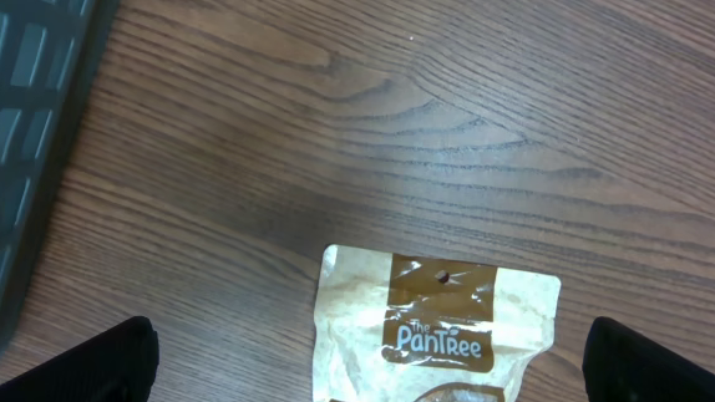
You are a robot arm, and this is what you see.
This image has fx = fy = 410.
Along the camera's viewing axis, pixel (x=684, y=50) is 0.245 m out.
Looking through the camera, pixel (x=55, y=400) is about 0.061 m away.
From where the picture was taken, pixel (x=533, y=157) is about 0.253 m away.
